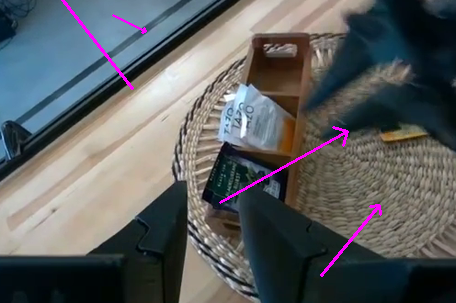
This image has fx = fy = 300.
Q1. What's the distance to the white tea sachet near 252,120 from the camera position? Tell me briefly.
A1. Roughly 0.301 m.

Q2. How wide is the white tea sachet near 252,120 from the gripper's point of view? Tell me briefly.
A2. Something like 0.070 m.

